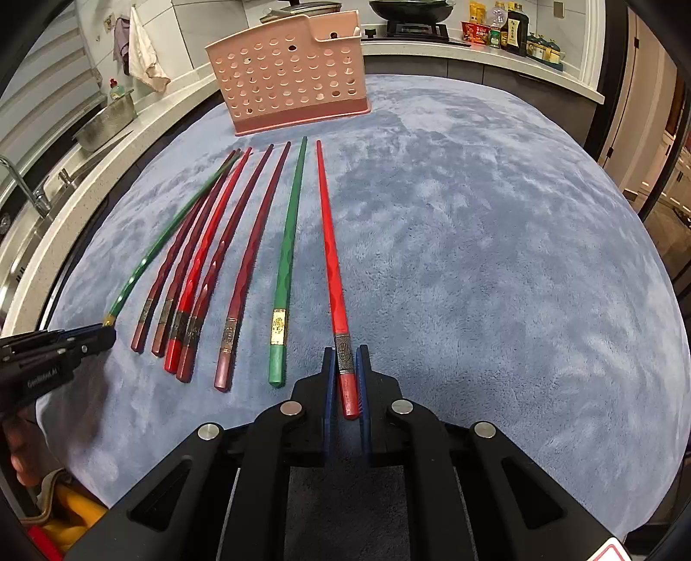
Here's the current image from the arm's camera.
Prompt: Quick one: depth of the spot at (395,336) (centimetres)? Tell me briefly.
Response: Its depth is about 12.5 cm.

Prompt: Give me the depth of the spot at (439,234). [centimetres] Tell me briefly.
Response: Somewhere near 15.4 cm.

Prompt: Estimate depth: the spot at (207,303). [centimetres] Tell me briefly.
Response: I'd estimate 15.1 cm.

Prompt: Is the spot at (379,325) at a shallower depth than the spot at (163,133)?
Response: yes

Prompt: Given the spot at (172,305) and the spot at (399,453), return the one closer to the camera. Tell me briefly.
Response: Looks like the spot at (399,453).

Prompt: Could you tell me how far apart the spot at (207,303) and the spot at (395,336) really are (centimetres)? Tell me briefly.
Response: Roughly 11.4 cm in a straight line.

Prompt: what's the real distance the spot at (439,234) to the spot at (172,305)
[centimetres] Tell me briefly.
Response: It comes to 18.0 cm.

